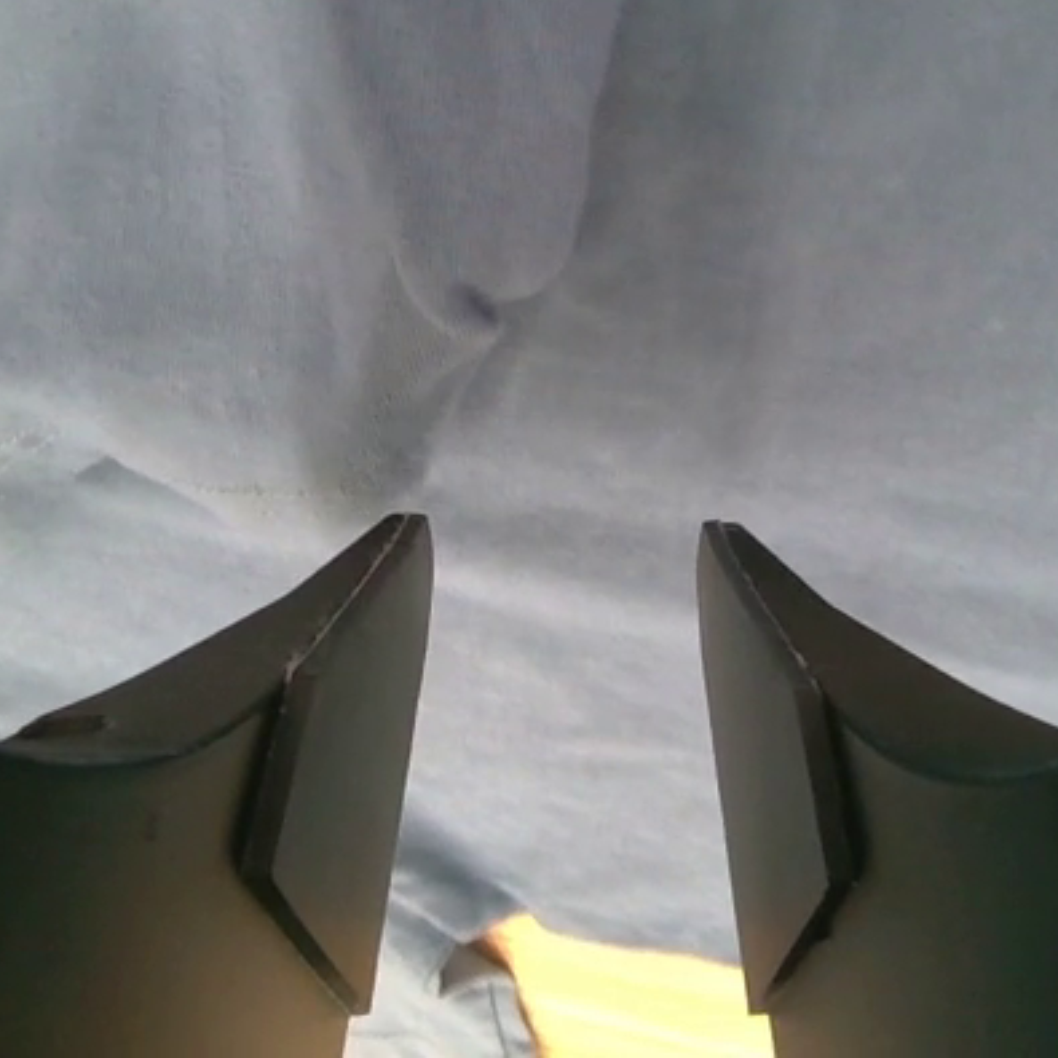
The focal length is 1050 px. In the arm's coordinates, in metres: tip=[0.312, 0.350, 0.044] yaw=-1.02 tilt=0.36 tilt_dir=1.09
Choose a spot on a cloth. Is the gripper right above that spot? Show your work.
Cloth: pixel (898, 172)
Spot straight below the gripper: (589, 441)
Offset right in the image ≈ 0.041 m
Offset up in the image ≈ 0.049 m
Image right, in the arm's axes = (cos(yaw), sin(yaw)) = (cos(-1.02), sin(-1.02)) = (0.523, -0.852)
Image up, in the arm's axes = (-sin(yaw), cos(yaw)) = (0.852, 0.523)
Move = offset right * image right + offset up * image up = 0.041 * (0.523, -0.852) + 0.049 * (0.852, 0.523) = (0.063, -0.009) m
New position = tip + move = (0.312, 0.350) + (0.063, -0.009) = (0.375, 0.341) m
Length of the move = sqrt(0.063^2 + (-0.009)^2) = 0.064 m
Lined up (within 0.02 m)? 0.064 >= 0.02, so no
